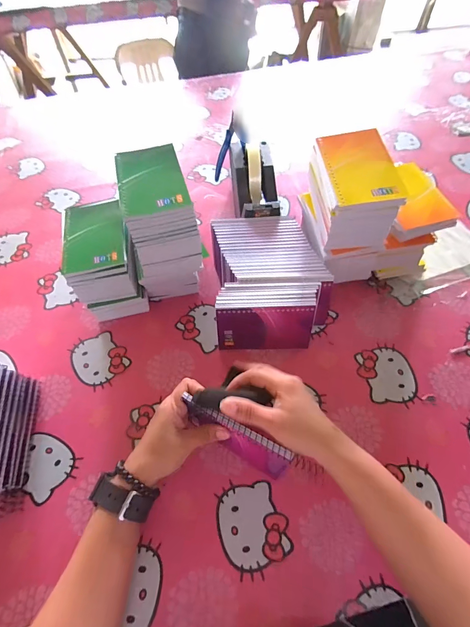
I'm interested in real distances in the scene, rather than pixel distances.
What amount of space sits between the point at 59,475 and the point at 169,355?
19.5cm

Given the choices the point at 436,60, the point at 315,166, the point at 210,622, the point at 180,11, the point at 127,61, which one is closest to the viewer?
the point at 210,622

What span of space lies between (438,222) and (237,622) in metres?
0.53

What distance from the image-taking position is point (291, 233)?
0.47 meters

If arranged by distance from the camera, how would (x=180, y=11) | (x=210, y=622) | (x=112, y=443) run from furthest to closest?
(x=180, y=11) → (x=112, y=443) → (x=210, y=622)

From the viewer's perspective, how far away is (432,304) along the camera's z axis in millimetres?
490

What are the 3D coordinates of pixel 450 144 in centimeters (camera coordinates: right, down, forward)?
(49.8, -39.0, 72.9)

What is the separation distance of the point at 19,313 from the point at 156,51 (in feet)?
8.11

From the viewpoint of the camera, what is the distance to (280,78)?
0.96 meters

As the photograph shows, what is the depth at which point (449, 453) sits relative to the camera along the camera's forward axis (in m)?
0.38

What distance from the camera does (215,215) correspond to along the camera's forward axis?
1.983 feet

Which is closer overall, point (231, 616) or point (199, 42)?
point (231, 616)

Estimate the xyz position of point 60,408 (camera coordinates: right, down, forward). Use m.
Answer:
(-0.234, 0.128, 0.414)

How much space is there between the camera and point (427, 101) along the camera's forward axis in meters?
0.85

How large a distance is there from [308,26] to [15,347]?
2130 mm

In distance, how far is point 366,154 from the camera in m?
0.39

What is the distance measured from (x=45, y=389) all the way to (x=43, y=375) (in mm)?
22

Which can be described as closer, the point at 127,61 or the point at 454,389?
the point at 454,389

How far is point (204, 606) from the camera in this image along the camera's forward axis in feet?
1.02

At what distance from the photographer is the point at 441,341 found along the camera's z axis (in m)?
0.46

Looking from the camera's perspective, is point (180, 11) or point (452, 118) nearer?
point (452, 118)

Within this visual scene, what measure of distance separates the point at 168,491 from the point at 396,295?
0.43 meters

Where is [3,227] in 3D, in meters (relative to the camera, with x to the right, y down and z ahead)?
(-0.450, -0.167, 0.600)
